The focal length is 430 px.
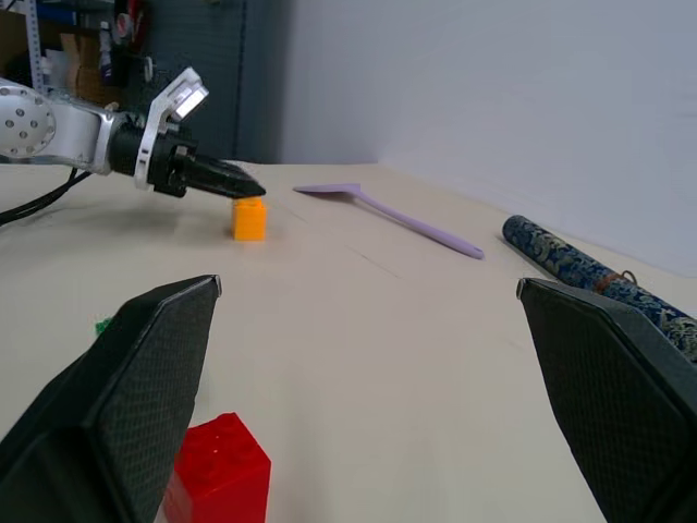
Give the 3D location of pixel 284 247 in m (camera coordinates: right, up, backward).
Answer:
(-0.061, 0.013, -0.444)

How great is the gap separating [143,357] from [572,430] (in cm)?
7.5

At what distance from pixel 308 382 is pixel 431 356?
9.5 centimetres

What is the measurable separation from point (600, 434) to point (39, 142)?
16.33 inches

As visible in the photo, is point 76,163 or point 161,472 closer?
point 161,472

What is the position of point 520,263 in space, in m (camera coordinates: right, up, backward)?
(0.210, -0.004, -0.514)

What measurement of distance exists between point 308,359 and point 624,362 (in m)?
0.228

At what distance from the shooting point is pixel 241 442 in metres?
0.164

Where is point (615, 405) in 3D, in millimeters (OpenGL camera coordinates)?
(42, -23, -66)

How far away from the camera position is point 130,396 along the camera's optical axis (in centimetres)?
6.0

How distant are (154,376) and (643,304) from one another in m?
0.435

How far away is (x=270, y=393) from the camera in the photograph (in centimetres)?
24.2

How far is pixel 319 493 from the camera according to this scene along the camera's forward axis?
189mm

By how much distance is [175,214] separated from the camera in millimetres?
486

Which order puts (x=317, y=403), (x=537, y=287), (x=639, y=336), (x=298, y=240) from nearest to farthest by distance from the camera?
(x=639, y=336), (x=537, y=287), (x=317, y=403), (x=298, y=240)

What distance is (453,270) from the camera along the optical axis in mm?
458

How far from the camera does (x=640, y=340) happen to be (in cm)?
6.5

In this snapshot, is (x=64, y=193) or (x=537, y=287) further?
(x=64, y=193)

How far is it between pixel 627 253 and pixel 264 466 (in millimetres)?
651

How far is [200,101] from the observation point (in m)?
0.423

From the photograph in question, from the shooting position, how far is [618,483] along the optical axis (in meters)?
0.066

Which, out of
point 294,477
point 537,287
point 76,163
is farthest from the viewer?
point 76,163

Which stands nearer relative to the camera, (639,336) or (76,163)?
(639,336)
